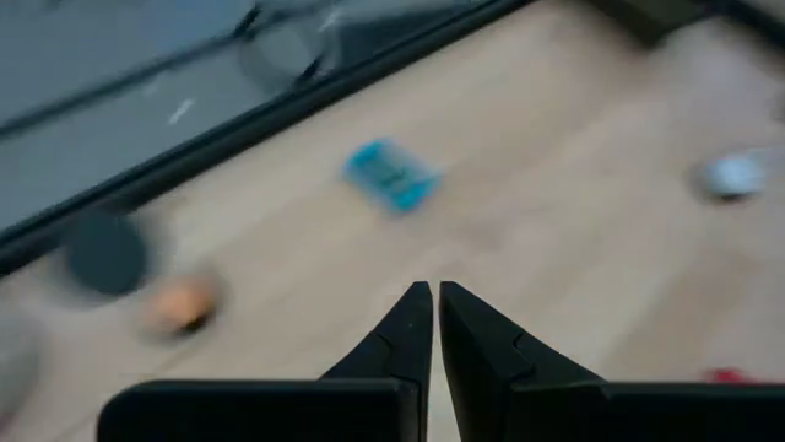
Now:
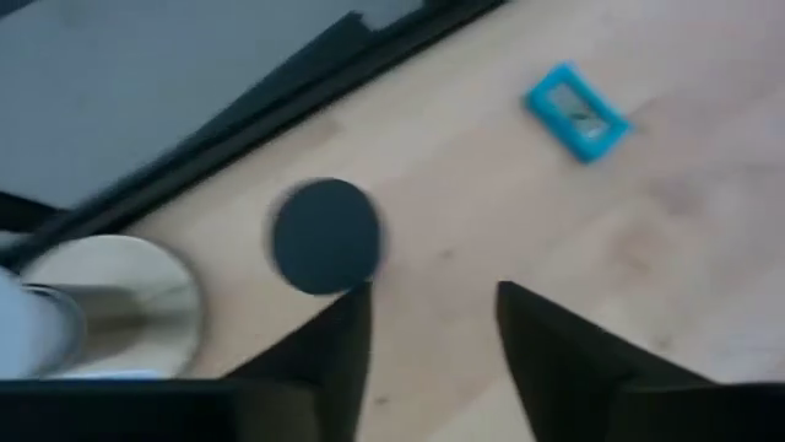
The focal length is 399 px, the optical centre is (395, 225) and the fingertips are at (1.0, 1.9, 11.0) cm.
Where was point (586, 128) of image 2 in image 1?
[402, 186]
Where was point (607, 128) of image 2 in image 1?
[421, 185]
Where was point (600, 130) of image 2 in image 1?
[414, 187]
